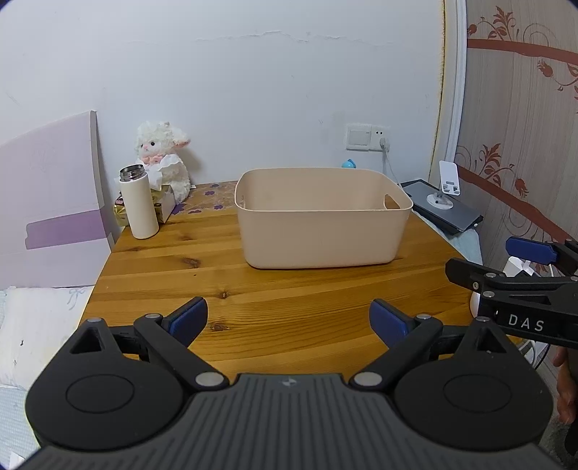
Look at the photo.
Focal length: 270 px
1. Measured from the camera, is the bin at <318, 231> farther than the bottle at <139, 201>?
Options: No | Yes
No
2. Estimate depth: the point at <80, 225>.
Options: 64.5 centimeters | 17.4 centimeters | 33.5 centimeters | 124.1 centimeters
64.5 centimeters
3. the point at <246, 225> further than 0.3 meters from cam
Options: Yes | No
Yes
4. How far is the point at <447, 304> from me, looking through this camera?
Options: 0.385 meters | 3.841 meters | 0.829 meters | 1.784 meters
0.385 meters
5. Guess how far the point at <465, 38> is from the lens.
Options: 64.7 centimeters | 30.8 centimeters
64.7 centimeters
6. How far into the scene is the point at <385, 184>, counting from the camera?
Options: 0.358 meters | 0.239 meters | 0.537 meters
0.537 meters
